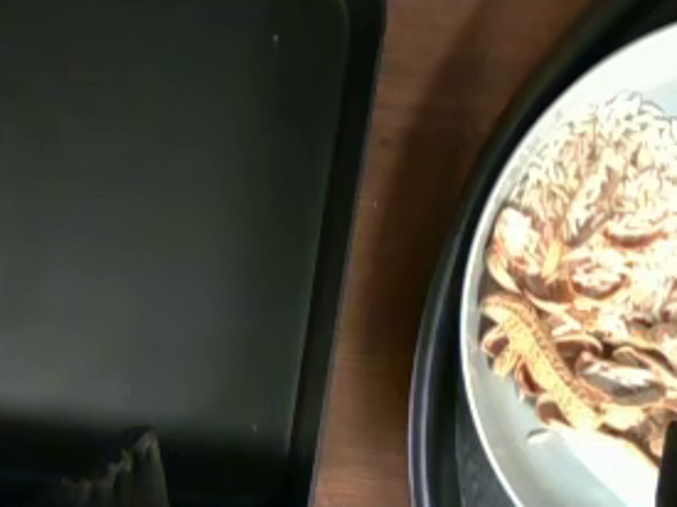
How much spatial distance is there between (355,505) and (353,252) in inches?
3.22

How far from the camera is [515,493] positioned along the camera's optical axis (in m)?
0.24

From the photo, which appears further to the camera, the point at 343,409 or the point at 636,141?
the point at 343,409

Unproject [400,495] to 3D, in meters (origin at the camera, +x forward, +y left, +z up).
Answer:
(0.262, -0.021, -0.077)

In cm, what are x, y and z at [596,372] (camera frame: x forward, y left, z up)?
(23.4, -7.7, -3.5)

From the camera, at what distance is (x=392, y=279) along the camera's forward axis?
0.25 meters

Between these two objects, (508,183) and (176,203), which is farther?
(176,203)

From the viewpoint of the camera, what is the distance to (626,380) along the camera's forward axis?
9.19 inches

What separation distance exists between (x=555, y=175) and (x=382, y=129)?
2.15 inches

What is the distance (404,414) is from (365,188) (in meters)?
0.07

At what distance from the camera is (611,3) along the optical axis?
0.729 ft

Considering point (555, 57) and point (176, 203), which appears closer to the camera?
point (555, 57)

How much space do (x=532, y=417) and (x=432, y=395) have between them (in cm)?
3.7

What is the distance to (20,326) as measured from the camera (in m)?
0.26

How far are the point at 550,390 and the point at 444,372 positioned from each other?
1.26 inches

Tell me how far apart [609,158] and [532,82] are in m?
0.03

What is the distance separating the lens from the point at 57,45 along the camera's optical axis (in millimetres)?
244

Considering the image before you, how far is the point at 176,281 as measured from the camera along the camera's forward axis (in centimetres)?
25.4

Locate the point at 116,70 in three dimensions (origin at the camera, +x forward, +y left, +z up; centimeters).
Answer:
(24.5, 6.6, 5.6)

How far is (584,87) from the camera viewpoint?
8.81 inches

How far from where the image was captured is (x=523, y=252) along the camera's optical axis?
0.23m
